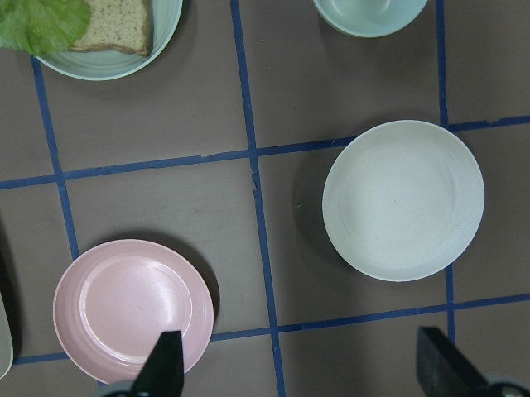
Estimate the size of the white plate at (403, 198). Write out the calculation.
True size ~ 19.9 cm
Edges: (323, 200), (484, 200)
Apparent size = 484 - 323 = 161 px
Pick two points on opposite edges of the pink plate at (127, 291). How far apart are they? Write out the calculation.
True size ~ 19.8 cm
Edges: (53, 321), (210, 296)
Apparent size = sqrt((210 - 53)**2 + (321 - 296)**2) = 159 px
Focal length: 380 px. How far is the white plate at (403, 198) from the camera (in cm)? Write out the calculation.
Distance from the camera = focal length * true size / apparent size = 380 * 19.9 / 161 = 47.0 cm
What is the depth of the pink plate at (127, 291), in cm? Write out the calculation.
Distance from the camera = focal length * true size / apparent size = 380 * 19.8 / 159 = 47.3 cm
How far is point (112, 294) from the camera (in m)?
0.503
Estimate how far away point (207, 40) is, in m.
0.459
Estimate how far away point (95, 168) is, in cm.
48.0
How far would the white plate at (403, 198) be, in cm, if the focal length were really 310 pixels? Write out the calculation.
Distance from the camera = focal length * true size / apparent size = 310 * 19.9 / 161 = 38.3 cm
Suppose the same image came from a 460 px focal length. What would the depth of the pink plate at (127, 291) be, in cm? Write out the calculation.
Distance from the camera = focal length * true size / apparent size = 460 * 19.8 / 159 = 57.3 cm
